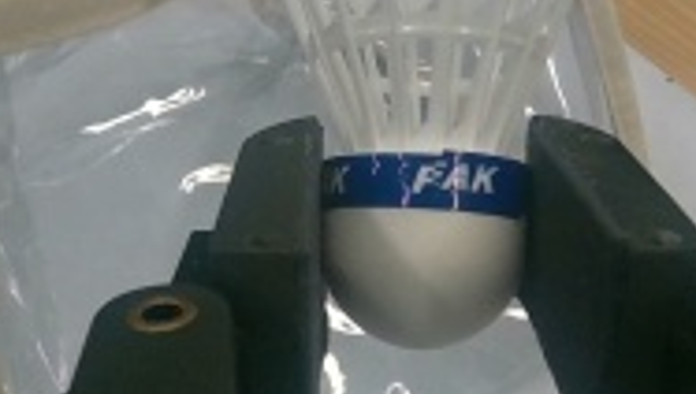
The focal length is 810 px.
[request] What's the range from the camera to pixel (552,336)?
[a] 7.6 inches [b] 1.8 inches [c] 3.7 inches
[reply] c
[request] depth from camera for pixel (333,247)
[a] 4.0 inches [b] 8.5 inches
[reply] a
[request] Need the camera-distance difference: pixel (206,35) minus pixel (675,291).
[a] 12.6 inches [b] 5.8 inches [c] 2.7 inches
[reply] a
[request] Which is closer to the camera if you compare pixel (109,354) and pixel (682,1)?
[a] pixel (682,1) [b] pixel (109,354)
[reply] b
[request] Can you tell how far the shuttlecock near (426,39) is from the camera?
[a] 2.1 inches [b] 3.9 inches
[reply] b
[request] Let me know the depth of pixel (221,262).
[a] 4.7 inches [b] 3.1 inches
[reply] b
